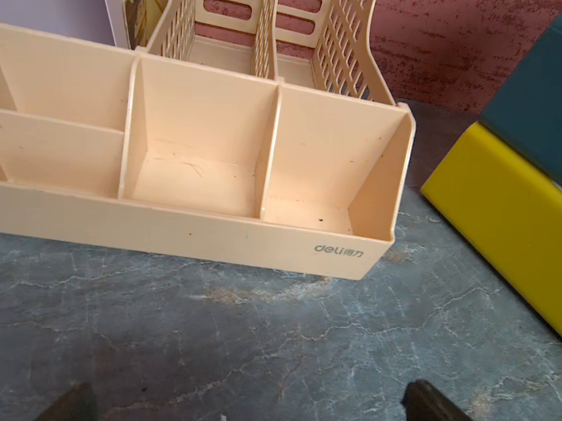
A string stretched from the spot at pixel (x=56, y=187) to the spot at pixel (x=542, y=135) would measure 318 millimetres.
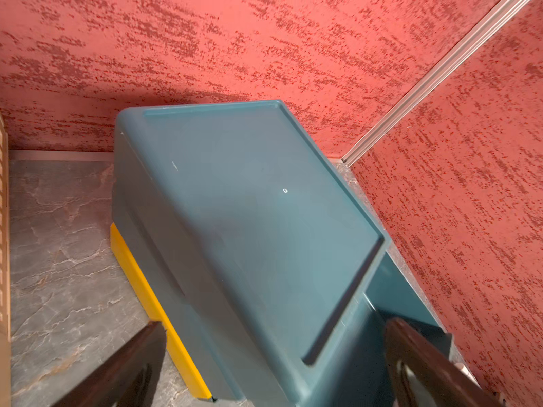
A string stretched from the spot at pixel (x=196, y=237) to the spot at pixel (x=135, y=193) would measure 74 millimetres.
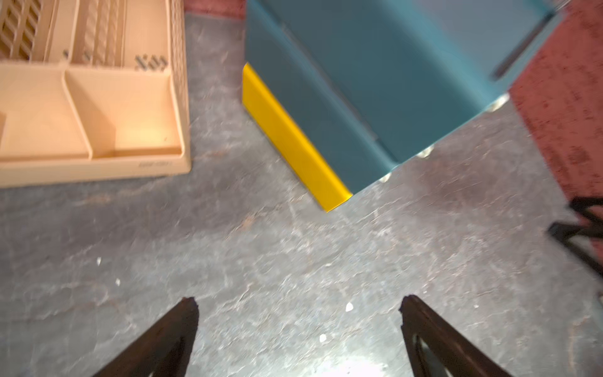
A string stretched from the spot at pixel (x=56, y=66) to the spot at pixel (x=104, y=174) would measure 99 millimetres.
